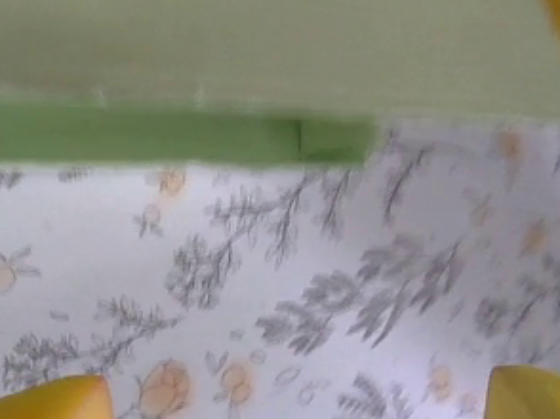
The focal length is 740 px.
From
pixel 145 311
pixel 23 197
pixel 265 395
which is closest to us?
pixel 23 197

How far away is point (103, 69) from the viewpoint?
0.379 feet

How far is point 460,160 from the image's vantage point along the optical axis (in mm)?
335

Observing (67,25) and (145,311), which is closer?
(67,25)

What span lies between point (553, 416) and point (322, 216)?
0.215m

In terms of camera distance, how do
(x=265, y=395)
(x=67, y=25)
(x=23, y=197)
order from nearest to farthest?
(x=67, y=25), (x=23, y=197), (x=265, y=395)

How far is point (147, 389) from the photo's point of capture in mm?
250

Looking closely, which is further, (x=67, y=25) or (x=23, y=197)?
(x=23, y=197)

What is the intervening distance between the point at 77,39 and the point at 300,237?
17.9cm

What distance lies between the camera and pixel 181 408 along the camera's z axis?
25.6 centimetres

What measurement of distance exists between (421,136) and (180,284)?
0.130 metres

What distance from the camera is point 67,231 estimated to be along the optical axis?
0.778 ft

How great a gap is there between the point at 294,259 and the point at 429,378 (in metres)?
0.084

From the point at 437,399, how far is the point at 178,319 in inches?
4.94

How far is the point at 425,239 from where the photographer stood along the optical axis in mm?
321

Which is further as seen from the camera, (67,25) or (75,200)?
(75,200)

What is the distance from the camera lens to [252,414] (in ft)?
0.888

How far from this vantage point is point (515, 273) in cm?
35.1

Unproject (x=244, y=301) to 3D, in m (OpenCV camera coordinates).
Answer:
(-0.013, 0.033, 0.271)

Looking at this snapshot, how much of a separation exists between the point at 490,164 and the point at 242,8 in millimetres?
236

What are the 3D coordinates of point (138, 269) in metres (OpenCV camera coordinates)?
(-0.047, 0.019, 0.250)

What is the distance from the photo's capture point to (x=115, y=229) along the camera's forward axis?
0.806 ft

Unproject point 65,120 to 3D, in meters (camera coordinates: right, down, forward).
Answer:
(-0.067, -0.028, 0.230)
